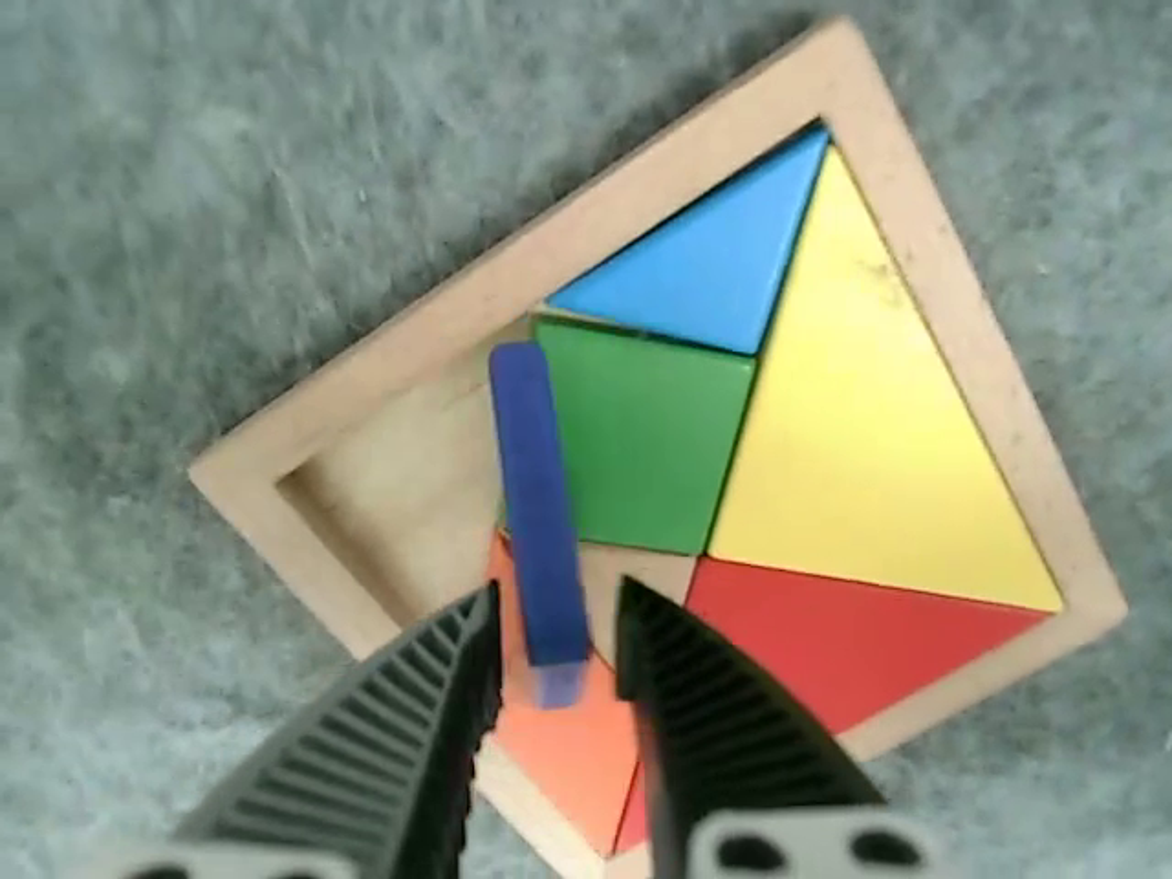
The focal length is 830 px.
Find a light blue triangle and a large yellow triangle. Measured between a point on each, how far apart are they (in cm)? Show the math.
Light blue triangle: at (705, 266), depth ~ 13.3 cm
Large yellow triangle: at (861, 422), depth ~ 14.8 cm
Difference in the image plane ~ 3.9 cm
Depth difference = 14.8 - 13.3 = 1.5 cm
Straight-line distance = sqrt(difference in the image plane**2 + depth difference**2) = sqrt(3.9**2 + 1.5**2) = 4.2 cm
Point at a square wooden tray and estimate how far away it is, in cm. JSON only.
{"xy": [277, 484], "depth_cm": 14.5}
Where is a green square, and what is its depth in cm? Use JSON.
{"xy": [641, 431], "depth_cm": 14.4}
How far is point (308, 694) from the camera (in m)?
0.171
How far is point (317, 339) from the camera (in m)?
0.142
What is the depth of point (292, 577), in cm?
15.1
